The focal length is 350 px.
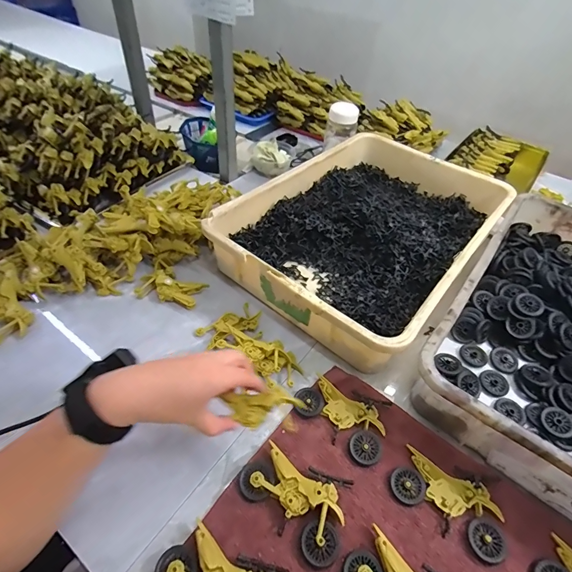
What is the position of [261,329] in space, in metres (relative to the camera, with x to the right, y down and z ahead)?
(-0.036, 0.065, 0.514)

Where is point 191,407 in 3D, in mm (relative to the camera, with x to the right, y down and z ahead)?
(-85, 110, 312)

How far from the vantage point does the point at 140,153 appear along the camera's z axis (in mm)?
743

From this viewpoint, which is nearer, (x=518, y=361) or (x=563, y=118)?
(x=518, y=361)

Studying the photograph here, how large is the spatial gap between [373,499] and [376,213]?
0.448m

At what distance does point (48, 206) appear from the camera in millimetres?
650

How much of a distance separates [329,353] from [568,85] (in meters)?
1.906

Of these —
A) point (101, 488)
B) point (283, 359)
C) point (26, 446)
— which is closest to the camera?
point (26, 446)

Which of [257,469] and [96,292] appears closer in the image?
[257,469]

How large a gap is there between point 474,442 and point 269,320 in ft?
0.999

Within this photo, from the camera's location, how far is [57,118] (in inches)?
27.25

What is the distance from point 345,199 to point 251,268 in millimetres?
264

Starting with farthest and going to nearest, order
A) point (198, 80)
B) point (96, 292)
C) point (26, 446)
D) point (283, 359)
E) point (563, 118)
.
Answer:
point (563, 118), point (198, 80), point (96, 292), point (283, 359), point (26, 446)

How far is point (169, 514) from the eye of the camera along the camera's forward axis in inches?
14.15

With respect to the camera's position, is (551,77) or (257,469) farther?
(551,77)

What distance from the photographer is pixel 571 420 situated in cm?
42.7

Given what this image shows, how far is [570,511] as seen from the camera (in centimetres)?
35.7

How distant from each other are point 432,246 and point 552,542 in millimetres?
413

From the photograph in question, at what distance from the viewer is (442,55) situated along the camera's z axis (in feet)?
6.443

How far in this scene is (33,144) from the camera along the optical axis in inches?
26.29

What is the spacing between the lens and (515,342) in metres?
0.509

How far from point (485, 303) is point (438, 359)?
13.3 centimetres

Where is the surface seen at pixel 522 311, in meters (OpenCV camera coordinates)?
(0.340, 0.036, 0.497)
